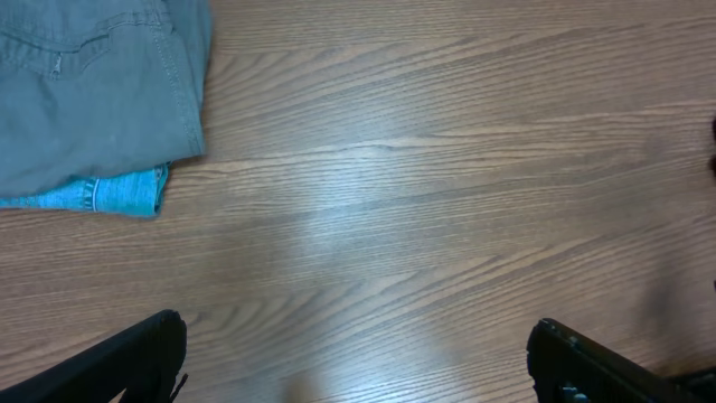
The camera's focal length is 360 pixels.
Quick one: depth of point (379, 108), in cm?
44.5 cm
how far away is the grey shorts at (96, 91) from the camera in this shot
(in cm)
31.3 cm
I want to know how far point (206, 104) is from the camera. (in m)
0.413 m
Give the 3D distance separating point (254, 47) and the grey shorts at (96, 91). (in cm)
17.6 cm
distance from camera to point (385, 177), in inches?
17.4 in
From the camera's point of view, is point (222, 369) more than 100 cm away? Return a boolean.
false
